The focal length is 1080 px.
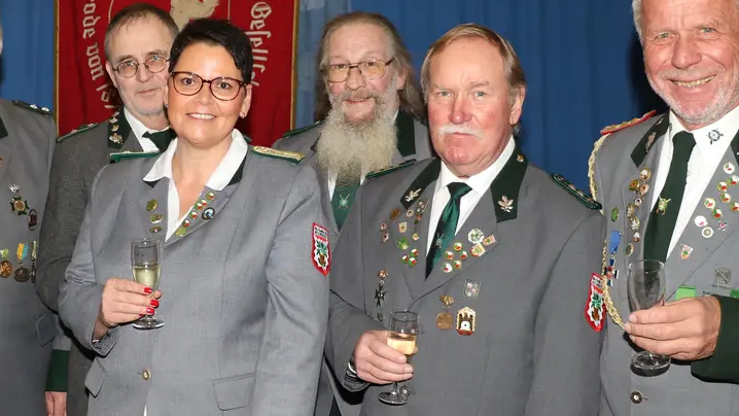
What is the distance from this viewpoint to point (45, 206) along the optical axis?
3.25 meters

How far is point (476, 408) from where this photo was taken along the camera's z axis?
233 centimetres

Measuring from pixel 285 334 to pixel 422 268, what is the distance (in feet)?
1.11

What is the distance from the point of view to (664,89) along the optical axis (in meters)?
2.37

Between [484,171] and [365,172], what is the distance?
2.89ft

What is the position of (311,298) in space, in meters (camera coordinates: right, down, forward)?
(-0.13, 0.20, 2.41)

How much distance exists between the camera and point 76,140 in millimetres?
3322

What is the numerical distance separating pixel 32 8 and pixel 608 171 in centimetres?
408

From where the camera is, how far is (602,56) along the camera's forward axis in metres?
5.91

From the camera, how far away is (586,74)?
5.91 metres

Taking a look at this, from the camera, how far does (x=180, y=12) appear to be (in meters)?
5.65

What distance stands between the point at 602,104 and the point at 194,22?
381 centimetres

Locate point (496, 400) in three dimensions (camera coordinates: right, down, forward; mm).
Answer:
(263, 406, 2324)

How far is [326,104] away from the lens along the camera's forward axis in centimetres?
362

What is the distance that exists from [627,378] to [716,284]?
26cm

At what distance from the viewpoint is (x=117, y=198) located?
258 cm

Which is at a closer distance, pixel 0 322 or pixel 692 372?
pixel 692 372

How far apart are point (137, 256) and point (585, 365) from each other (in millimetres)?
966

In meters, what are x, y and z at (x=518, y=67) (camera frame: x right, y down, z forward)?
(0.32, -0.31, 2.50)

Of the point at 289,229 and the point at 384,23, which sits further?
the point at 384,23

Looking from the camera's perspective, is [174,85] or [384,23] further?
[384,23]
